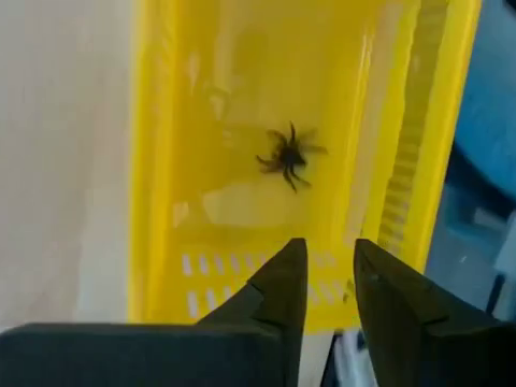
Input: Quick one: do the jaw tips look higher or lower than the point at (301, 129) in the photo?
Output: lower
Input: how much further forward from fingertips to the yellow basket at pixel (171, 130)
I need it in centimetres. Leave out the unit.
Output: 5
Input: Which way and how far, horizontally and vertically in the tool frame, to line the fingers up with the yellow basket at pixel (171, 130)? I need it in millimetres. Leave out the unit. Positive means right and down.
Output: -65, -31
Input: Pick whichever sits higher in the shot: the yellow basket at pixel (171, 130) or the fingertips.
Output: the yellow basket at pixel (171, 130)
